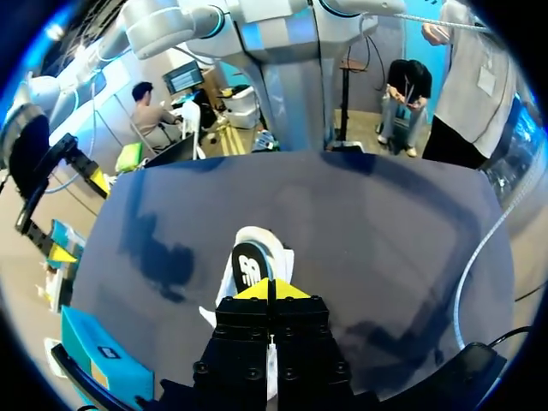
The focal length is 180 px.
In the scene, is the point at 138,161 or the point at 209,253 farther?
the point at 138,161

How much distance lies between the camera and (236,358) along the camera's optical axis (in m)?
0.048

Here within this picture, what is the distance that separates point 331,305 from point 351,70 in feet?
3.323

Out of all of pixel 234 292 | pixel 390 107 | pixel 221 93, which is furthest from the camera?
pixel 221 93

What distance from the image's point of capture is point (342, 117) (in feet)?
3.578

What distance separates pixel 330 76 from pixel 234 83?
1848 millimetres

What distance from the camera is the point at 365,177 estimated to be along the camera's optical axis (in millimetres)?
392

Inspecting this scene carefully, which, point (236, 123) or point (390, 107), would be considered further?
point (236, 123)

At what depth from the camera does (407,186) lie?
1.161 feet

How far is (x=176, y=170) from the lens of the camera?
56.0 cm

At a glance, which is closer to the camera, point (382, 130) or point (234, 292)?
point (234, 292)

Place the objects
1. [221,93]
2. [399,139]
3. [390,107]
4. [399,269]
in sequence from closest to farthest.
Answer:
[399,269], [390,107], [399,139], [221,93]

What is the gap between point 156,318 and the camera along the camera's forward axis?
0.294m

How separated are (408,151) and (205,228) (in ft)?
6.116

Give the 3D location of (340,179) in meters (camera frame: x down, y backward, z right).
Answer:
(-0.072, -0.402, 0.160)

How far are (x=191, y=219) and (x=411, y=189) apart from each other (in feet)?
1.821

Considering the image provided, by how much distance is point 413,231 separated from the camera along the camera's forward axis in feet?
0.966

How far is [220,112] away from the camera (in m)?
2.377

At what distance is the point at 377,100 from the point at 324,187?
2.125 m

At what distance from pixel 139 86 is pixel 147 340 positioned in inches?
77.25

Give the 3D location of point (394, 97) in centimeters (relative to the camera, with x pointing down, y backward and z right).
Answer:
(-92.3, -101.6, 99.8)

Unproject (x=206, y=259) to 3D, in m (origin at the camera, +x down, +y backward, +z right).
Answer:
(0.105, -0.358, -0.140)

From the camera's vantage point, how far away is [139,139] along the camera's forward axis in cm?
142.3
